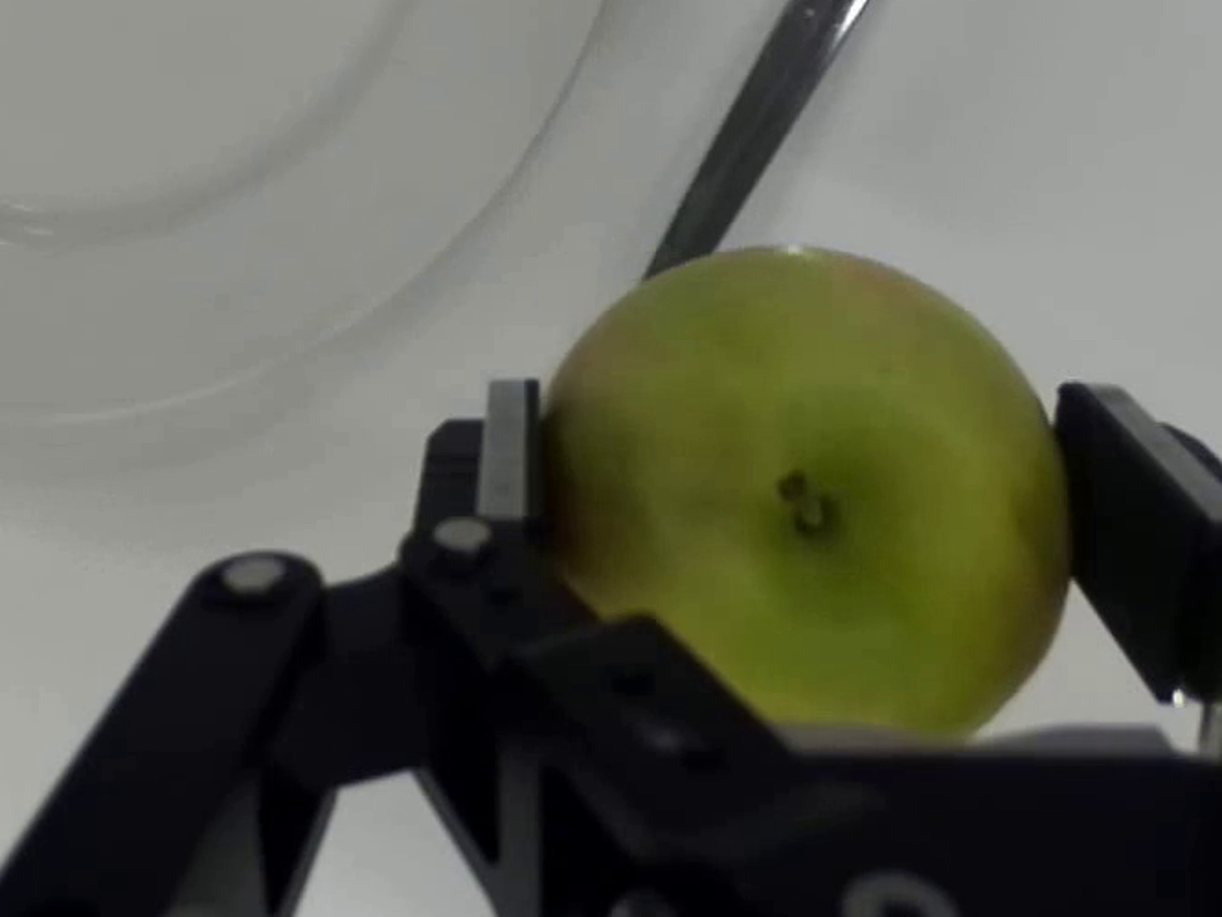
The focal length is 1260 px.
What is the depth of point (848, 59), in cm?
26.7
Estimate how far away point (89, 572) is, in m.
0.293
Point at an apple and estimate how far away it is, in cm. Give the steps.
Position in the image: (800, 449)
Edge pixels: (583, 335), (1054, 632)
Apparent size = √((1054 − 583)² + (632 − 335)²) = 557 px
Actual size ≈ 6.7 cm
Distance = focal length × actual size / apparent size = 1260 × 6.7 / 557 = 15.2 cm
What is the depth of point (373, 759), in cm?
11.8
